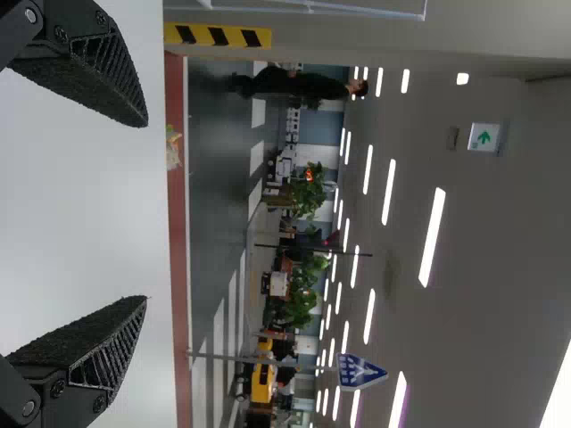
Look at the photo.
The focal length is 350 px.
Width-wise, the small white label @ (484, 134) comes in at 0.8 ft.
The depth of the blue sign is 10.8 ft.
